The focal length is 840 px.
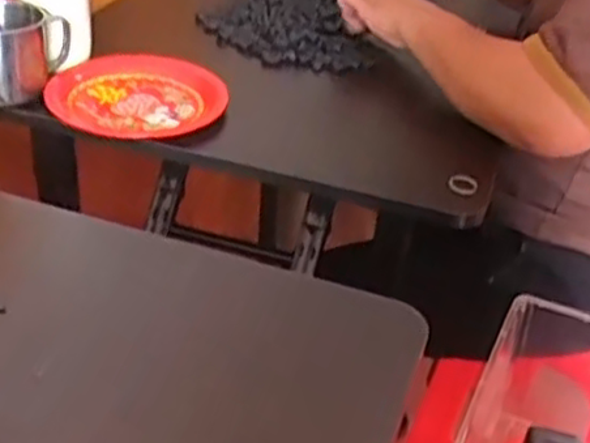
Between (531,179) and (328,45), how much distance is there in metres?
0.27

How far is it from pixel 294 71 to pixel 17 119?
0.30 metres

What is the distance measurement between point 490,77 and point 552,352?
1.299ft

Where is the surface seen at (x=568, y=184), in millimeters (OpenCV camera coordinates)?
(294, -39, 902)

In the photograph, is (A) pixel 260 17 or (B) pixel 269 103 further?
(A) pixel 260 17

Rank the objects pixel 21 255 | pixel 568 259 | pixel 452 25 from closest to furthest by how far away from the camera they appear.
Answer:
pixel 21 255 → pixel 452 25 → pixel 568 259

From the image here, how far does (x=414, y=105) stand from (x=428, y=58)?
62 mm

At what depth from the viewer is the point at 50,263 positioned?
1.996 feet

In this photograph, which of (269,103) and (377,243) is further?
(377,243)

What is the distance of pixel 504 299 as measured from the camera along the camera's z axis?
0.98 metres

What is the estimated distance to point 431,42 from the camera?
0.84m

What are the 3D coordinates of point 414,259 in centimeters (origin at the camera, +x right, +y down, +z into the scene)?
(14.3, 4.5, 100.4)

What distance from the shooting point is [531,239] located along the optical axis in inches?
37.34

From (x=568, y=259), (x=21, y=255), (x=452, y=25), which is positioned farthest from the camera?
(x=568, y=259)

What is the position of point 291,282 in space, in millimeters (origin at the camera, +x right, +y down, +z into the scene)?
(-2, 45, 610)

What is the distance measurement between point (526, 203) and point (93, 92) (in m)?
0.48

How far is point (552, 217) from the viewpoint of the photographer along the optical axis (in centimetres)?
92.7

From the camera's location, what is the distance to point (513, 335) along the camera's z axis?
892 mm

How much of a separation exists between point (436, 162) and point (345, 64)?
0.556 feet

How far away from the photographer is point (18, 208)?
64.1 cm

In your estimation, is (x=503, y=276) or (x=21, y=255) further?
(x=503, y=276)

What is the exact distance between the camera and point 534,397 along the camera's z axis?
3.442ft

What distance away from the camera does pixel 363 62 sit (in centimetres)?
95.8
